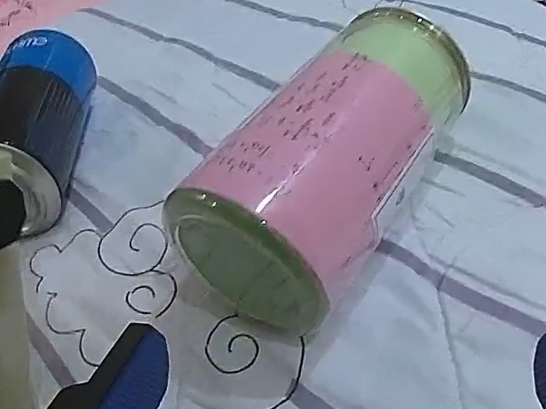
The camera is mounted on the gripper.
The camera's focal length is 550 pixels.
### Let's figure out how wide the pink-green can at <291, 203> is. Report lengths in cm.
approximately 6.1 cm

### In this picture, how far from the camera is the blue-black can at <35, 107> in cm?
approximately 23.9 cm

